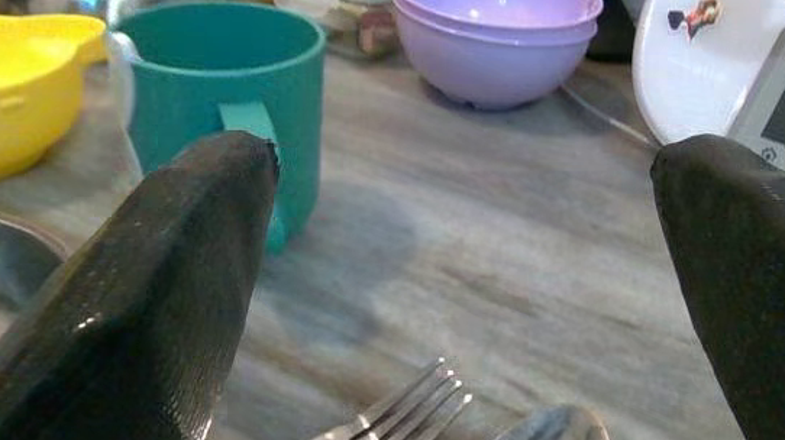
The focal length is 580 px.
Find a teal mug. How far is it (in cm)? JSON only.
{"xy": [202, 74], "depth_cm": 19.1}
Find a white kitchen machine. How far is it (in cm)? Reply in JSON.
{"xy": [769, 32], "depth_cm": 32.2}
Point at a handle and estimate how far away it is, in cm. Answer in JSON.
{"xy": [241, 117], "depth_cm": 19.2}
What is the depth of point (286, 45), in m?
0.255
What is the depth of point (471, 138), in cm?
37.1
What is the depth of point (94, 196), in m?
0.276
